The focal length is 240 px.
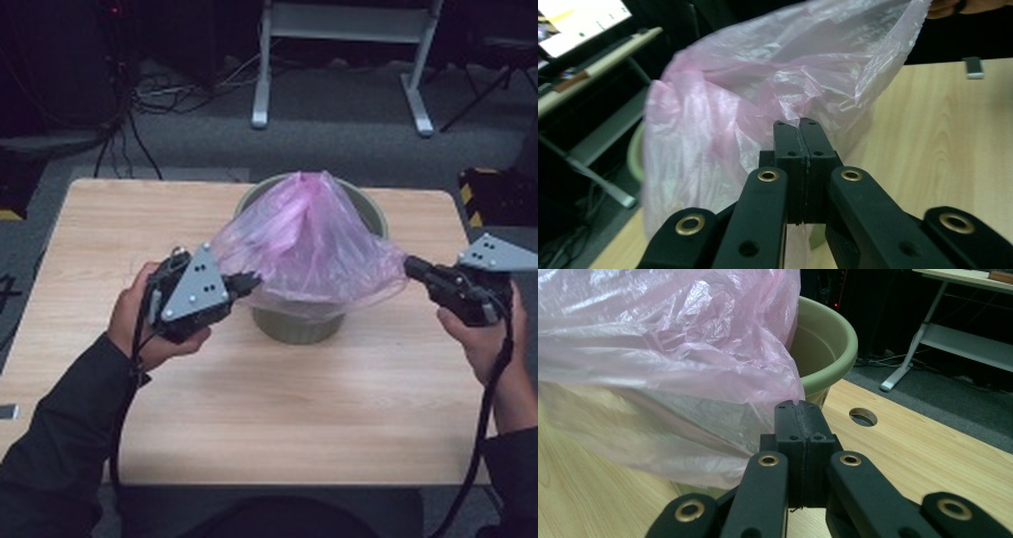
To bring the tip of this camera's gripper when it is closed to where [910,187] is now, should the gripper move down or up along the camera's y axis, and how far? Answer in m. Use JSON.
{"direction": "down", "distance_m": 0.061}

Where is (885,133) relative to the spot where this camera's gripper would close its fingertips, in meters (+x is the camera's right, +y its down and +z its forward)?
(0.166, -0.009, 0.273)

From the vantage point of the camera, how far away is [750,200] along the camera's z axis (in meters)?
0.065

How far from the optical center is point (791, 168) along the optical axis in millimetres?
85

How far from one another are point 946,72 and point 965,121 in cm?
13.1

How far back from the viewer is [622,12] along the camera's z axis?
174.6cm

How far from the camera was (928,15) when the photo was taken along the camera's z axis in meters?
0.276

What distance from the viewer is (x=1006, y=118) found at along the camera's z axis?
0.330 meters

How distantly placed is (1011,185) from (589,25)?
2.159 m

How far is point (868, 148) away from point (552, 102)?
1474 mm

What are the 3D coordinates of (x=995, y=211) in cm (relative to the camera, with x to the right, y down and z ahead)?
(23.6, 8.2, 25.9)

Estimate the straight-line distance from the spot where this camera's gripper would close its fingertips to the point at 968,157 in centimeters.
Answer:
31.1

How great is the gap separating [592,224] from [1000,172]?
203.3 centimetres

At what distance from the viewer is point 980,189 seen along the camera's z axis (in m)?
0.279

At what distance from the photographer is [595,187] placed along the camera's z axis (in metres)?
1.795

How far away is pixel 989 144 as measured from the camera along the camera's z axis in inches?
12.32

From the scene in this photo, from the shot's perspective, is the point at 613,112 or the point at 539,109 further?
the point at 613,112

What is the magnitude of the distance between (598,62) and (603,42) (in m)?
0.392

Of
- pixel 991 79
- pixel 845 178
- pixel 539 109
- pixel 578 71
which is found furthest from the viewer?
pixel 578 71

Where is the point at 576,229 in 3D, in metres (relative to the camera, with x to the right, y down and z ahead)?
(-1.312, 0.623, 1.590)

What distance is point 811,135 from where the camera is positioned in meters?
0.100

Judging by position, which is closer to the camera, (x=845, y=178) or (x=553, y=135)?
(x=845, y=178)

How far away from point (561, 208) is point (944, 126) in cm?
176.8

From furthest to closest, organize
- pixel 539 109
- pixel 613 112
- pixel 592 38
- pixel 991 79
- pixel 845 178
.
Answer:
pixel 613 112
pixel 592 38
pixel 539 109
pixel 991 79
pixel 845 178

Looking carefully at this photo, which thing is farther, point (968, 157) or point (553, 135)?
point (553, 135)

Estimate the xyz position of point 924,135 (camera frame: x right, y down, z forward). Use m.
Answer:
(0.222, 0.000, 0.358)

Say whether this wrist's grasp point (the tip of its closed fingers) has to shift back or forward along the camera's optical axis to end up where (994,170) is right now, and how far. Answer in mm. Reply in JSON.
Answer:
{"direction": "forward", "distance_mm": 174}
